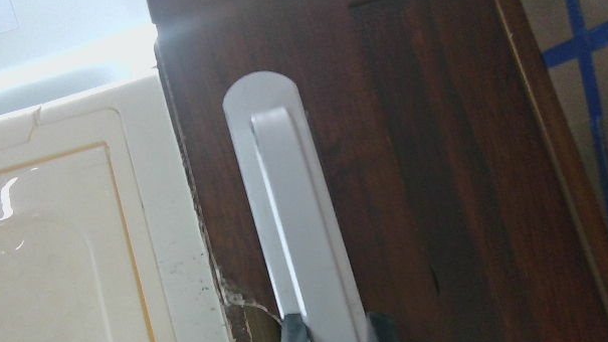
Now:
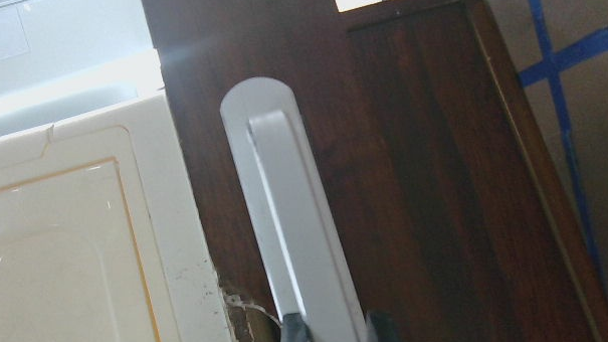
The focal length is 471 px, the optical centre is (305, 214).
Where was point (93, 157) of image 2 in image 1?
[83, 142]
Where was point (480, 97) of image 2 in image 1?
[501, 78]
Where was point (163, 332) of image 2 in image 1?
[157, 329]
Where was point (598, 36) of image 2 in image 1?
out of view
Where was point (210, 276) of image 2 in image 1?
[206, 270]
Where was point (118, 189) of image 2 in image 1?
[108, 177]
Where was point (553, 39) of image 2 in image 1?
[586, 14]
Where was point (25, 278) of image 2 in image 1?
[13, 270]
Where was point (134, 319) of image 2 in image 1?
[127, 315]
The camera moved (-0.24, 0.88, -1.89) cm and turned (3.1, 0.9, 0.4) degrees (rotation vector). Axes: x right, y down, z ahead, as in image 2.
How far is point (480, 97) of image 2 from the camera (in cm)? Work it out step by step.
Same point in image 1: (501, 78)
Lens distortion: small
Without the rotation = (501, 78) rotated by (-3.1, -0.9, -0.4) degrees = (489, 105)
Disparity in x = 489 - 480 = 9 px, too small to triangulate
Depth ≈ 28.3 cm
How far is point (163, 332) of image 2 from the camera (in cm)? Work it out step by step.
Same point in image 1: (157, 329)
Lens distortion: small
Without the rotation = (157, 329) rotated by (-3.1, -0.9, -0.4) degrees = (147, 358)
Disparity in y = 358 - 332 = 26 px
Pixels from centre = 358 - 214 = 144 px
Depth = (focal length · move down - pixels from centre · move ahead) / disparity = (471 · 0.88 - 144 · (-1.89)) / 26 = (414.48 - (-272.16)) / 26 = 686.64 / 26 = 26.4 cm
